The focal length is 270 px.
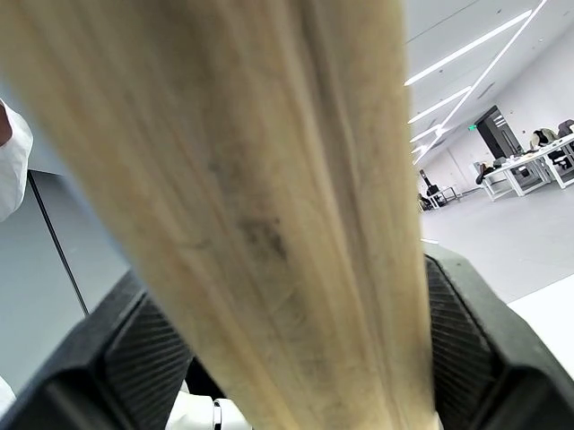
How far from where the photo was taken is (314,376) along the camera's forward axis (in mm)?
62

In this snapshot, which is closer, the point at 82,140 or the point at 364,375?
the point at 82,140

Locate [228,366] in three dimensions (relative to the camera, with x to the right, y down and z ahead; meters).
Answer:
(-0.016, 0.031, 0.061)

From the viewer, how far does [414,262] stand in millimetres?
54

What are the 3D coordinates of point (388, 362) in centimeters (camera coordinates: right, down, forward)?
(2.0, 3.0, 6.1)

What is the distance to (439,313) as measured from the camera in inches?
2.39

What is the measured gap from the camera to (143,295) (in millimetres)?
63

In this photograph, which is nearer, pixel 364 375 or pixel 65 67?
pixel 65 67

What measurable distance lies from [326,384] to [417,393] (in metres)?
0.021

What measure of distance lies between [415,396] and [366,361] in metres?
0.015

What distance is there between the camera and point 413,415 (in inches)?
2.58

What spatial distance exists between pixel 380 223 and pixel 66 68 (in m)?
0.057

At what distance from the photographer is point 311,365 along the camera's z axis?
0.201 ft

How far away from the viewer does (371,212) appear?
52mm

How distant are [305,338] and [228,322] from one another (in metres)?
0.017

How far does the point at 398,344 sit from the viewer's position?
0.195 feet

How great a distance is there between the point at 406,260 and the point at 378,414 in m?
0.042

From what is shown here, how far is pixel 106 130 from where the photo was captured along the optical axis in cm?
4.2

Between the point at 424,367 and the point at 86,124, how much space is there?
7.9cm

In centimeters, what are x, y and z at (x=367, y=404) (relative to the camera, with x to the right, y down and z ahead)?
(1.7, 4.2, 6.6)
